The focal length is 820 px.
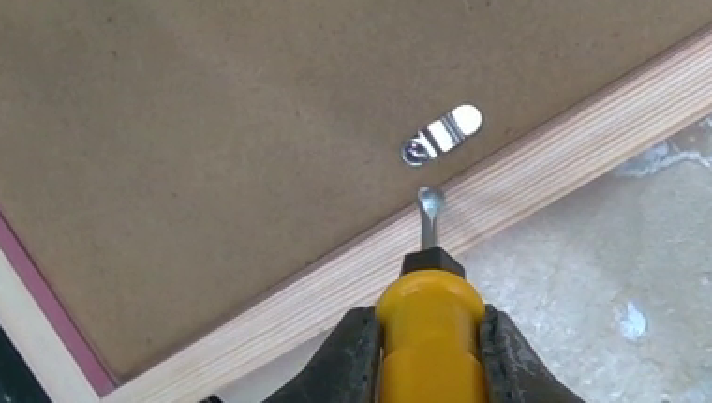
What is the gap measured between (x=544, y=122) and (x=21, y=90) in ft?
0.470

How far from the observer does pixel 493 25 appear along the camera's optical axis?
0.192 m

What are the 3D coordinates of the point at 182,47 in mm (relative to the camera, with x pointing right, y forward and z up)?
(-44, 218, 40)

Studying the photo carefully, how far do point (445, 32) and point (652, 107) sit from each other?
0.053 metres

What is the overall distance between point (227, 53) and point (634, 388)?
5.49 inches

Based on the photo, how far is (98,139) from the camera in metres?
0.231

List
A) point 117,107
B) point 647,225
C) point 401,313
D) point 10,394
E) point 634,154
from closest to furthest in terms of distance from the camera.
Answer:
point 401,313, point 634,154, point 647,225, point 117,107, point 10,394

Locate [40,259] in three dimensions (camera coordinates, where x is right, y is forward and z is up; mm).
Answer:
(-90, 245, -17)

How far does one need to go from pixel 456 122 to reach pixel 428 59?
0.056 ft

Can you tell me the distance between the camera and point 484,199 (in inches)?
7.69

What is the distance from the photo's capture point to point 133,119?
0.742 ft

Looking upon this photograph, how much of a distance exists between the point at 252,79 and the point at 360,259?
54 millimetres

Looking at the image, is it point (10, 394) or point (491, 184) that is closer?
point (491, 184)

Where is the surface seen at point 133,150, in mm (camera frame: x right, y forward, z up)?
(-59, 229, 14)

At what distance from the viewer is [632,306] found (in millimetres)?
208

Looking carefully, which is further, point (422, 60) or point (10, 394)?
point (10, 394)

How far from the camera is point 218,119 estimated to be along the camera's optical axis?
21.9cm

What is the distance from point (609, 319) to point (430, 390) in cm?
11.6

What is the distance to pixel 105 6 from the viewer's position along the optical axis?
221 mm

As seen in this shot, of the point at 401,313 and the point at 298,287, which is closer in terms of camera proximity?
the point at 401,313

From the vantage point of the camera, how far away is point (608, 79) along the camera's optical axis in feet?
0.615

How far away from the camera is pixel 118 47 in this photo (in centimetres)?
22.3

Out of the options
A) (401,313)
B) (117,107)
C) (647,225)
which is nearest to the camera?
(401,313)
